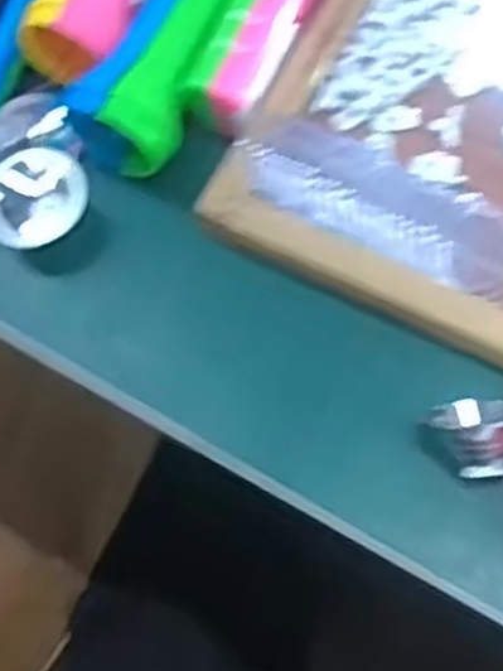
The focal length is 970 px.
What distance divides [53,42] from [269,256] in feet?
0.508

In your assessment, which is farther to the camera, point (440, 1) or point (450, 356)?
point (440, 1)

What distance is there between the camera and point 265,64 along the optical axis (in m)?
0.458

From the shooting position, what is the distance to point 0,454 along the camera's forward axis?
84.8cm

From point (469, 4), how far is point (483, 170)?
99mm

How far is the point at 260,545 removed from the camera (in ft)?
2.707

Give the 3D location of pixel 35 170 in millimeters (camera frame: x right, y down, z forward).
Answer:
(-99, -77, 451)

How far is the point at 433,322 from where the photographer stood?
16.95 inches

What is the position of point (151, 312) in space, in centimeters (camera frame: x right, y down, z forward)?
(-4.7, -1.2, 46.3)

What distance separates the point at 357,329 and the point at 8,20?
227mm

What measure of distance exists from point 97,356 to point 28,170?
9.1cm

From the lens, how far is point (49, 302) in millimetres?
465

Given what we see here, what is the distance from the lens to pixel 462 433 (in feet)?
1.311

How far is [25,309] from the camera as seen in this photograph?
461mm

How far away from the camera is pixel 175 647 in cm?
64.4

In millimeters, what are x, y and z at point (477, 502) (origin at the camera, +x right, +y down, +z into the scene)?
(95, 69, 410)

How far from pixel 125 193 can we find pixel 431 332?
16.1cm

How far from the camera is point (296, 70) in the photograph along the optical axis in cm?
46.5

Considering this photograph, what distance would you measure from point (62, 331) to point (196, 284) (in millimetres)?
65
